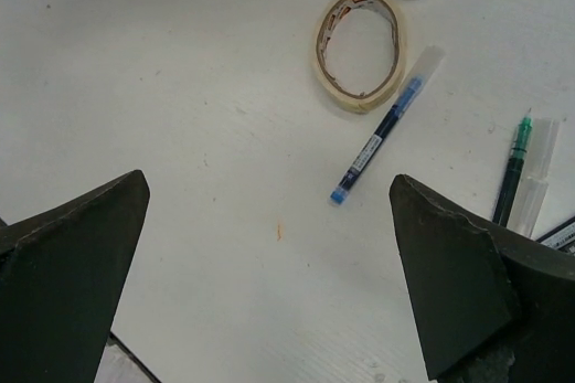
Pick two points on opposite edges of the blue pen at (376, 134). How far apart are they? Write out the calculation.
Actual size ≈ 14.6 cm
Opposite edges: (331, 200), (438, 47)
Size in the image = sqrt((438 - 331)^2 + (200 - 47)^2) = 187 px
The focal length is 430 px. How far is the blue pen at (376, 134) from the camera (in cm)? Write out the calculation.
Distance from the camera = focal length * actual size / size in the image = 430 * 14.6 / 187 = 33.6 cm
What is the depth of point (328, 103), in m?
0.35
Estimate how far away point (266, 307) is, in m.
0.32
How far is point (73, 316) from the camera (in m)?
0.10
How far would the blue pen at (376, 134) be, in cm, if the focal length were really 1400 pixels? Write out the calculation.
Distance from the camera = focal length * actual size / size in the image = 1400 * 14.6 / 187 = 109.3 cm
